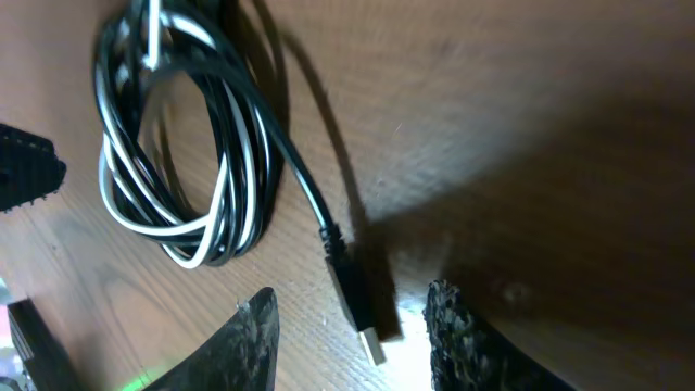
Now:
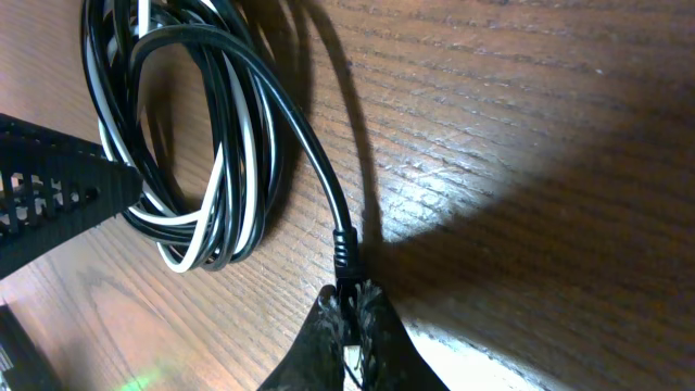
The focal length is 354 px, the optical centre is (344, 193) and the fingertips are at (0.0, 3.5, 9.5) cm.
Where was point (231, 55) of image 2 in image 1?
[231, 85]
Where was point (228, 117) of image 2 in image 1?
[230, 137]
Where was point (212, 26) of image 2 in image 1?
[214, 60]
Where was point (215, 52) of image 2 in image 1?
[217, 81]
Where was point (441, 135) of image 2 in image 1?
[400, 154]
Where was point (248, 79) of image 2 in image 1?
[246, 105]
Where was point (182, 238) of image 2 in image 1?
[191, 239]
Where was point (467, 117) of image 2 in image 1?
[421, 140]
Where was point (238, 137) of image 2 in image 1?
[239, 154]
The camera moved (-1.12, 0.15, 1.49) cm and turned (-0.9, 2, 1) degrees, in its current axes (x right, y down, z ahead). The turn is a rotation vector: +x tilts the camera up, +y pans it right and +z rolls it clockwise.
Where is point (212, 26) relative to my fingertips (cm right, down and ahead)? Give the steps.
Same point in image 1: (214, 60)
Lens distortion: small
Corrected for the turn = (214, 60) rotated by (0.9, -2, -1) degrees = (197, 54)
Shift in y = 54 - 26 = 28 px
Pixels from centre = 54 - 193 = -139 px
Depth = (focal length * move down - pixels from centre * move ahead) / shift = (354 * 0.15 - (-139) * 1.49) / 28 = (53.1 - (-207.11)) / 28 = 260.21 / 28 = 9.3 cm
Right of the camera = (x - centre x) * depth / focal length = (212 - 344) * 9.3 / 354 = -3.5 cm
Down from the camera = (y - centre y) * depth / focal length = (26 - 193) * 9.3 / 354 = -4.4 cm
Offset = (right, down, depth) - fingertips = (-3.5, -4.4, 9.3) - (0.0, 3.5, 9.5) = (-3.5, -7.9, -0.2) cm
Between the fingers? no
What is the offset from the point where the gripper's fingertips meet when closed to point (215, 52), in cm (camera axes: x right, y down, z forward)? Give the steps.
Same point in image 1: (217, 81)
Lens distortion: small
Corrected for the turn = (217, 81) rotated by (0.9, -2, -1) degrees = (200, 76)
Shift in y = 76 - 52 = 24 px
Pixels from centre = 76 - 193 = -117 px
Depth = (focal length * move down - pixels from centre * move ahead) / shift = (354 * 0.15 - (-117) * 1.49) / 24 = (53.1 - (-174.33)) / 24 = 227.43 / 24 = 9.5 cm
Right of the camera = (x - centre x) * depth / focal length = (215 - 344) * 9.5 / 354 = -3.5 cm
Down from the camera = (y - centre y) * depth / focal length = (52 - 193) * 9.5 / 354 = -3.8 cm
Offset = (right, down, depth) - fingertips = (-3.5, -3.8, 9.5) - (0.0, 3.5, 9.5) = (-3.5, -7.3, 0.0) cm
Between the fingers? no
